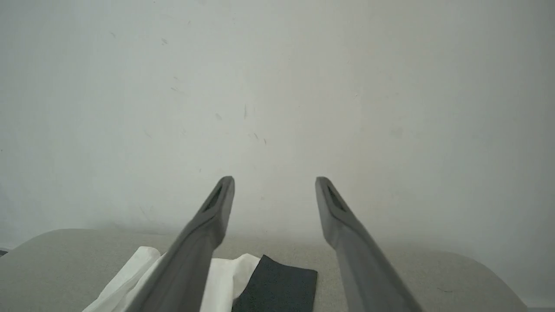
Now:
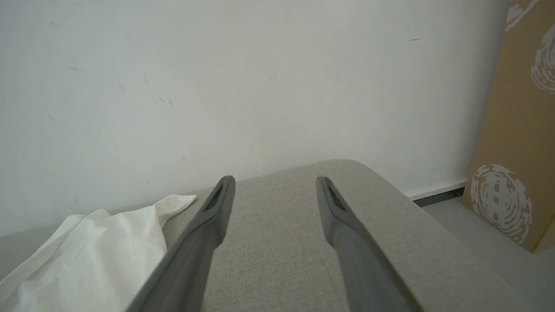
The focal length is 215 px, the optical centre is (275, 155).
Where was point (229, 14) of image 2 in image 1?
[364, 51]
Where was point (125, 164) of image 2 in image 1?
[203, 191]
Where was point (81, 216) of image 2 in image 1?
[153, 253]
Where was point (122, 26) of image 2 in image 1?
[234, 52]
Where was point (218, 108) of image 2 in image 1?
[317, 156]
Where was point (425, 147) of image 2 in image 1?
out of view
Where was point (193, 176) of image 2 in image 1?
[268, 219]
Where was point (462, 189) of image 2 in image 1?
out of view
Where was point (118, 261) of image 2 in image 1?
out of view
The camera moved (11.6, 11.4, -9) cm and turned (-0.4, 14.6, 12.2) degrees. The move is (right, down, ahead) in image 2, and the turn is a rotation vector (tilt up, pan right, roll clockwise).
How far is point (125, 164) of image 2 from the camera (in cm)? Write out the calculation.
In image 1: (203, 191)
Lens distortion: small
Corrected for the turn = (203, 191) rotated by (0.4, -14.6, -12.2) degrees = (146, 216)
Shift in y = 216 - 164 = 52 px
Pixels from centre = 216 - 155 = 61 px
Depth = (focal length * move down - pixels from centre * move ahead) / shift = (215 * 11.4 - 61 * (-9)) / 52 = (2451 - (-549)) / 52 = 3000 / 52 = 57.7 cm
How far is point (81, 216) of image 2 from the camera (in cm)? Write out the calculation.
In image 1: (153, 253)
Lens distortion: small
Corrected for the turn = (153, 253) rotated by (0.4, -14.6, -12.2) degrees = (98, 304)
Shift in y = 304 - 216 = 88 px
Pixels from centre = 304 - 155 = 149 px
Depth = (focal length * move down - pixels from centre * move ahead) / shift = (215 * 11.4 - 149 * (-9)) / 88 = (2451 - (-1341)) / 88 = 3792 / 88 = 43.1 cm
